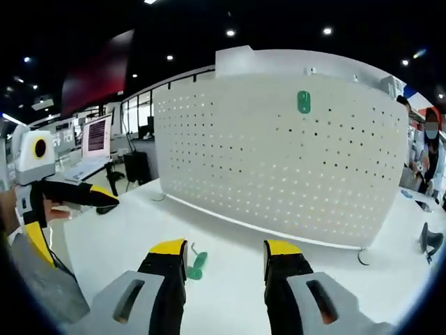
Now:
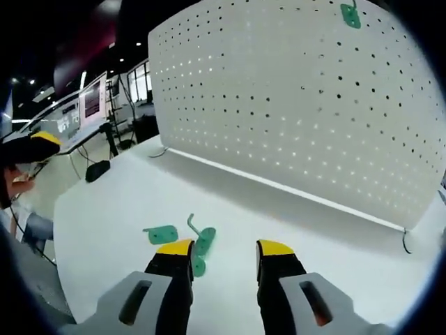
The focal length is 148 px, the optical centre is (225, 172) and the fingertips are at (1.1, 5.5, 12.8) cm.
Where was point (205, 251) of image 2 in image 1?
[201, 265]
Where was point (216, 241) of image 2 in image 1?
[208, 260]
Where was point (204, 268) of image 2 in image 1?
[200, 275]
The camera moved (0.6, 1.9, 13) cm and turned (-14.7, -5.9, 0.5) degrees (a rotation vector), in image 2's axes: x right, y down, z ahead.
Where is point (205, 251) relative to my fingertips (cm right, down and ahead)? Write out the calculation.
Match in image 1: (201, 265)
Lens distortion: too large to triangulate
Estimated depth: about 15.8 cm
Right of the camera: about -2.3 cm
Down from the camera: about 9.4 cm
Offset = (right, down, depth) - fingertips = (-2.3, 9.4, 15.8) - (1.1, 5.5, 12.8) = (-3.4, 3.9, 3.0) cm
Between the fingers? no
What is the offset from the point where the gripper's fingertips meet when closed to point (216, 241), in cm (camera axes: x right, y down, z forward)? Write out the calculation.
Match in image 1: (208, 260)
Lens distortion: too large to triangulate
Estimated depth: about 17.9 cm
Right of the camera: about -1.2 cm
Down from the camera: about 9.0 cm
Offset = (right, down, depth) - fingertips = (-1.2, 9.0, 17.9) - (1.1, 5.5, 12.8) = (-2.3, 3.5, 5.1) cm
Between the fingers? no
